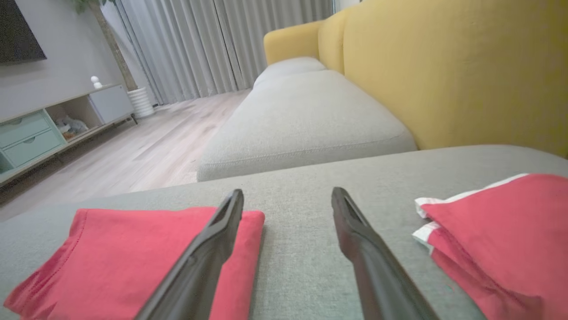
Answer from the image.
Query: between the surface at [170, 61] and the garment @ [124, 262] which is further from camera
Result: surface at [170, 61]
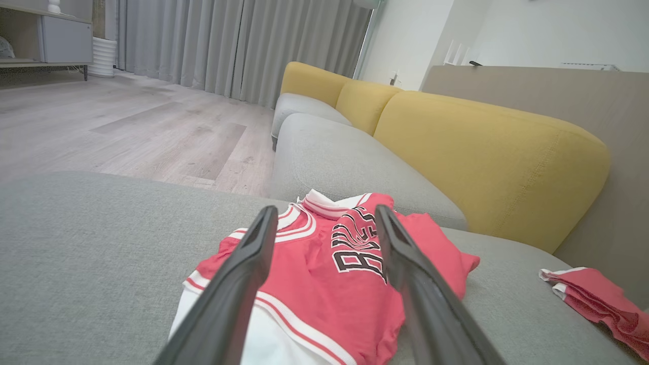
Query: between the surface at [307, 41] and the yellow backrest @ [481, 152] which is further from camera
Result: surface at [307, 41]
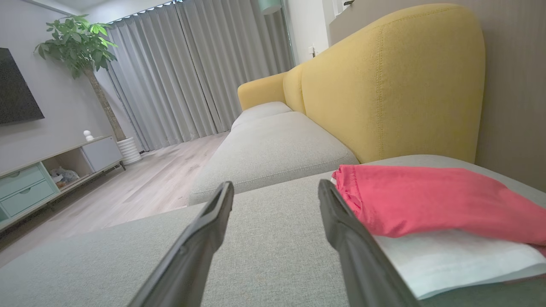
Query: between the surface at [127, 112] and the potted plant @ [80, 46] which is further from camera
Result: surface at [127, 112]
